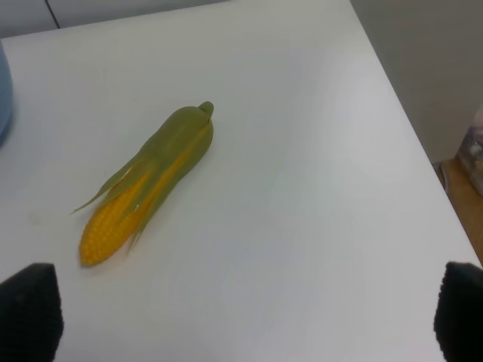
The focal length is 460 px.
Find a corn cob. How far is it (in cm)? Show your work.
Location: (138, 188)
Edge pixels: (79, 251), (210, 122)
Apparent size = sqrt((210 - 79)^2 + (251 - 122)^2) = 184 px
Real size: about 16.9 cm
Depth = focal length * real size / apparent size = 460 * 16.9 / 184 = 42.2 cm
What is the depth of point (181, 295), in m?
0.38
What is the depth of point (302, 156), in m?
0.46
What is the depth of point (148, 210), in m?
0.42
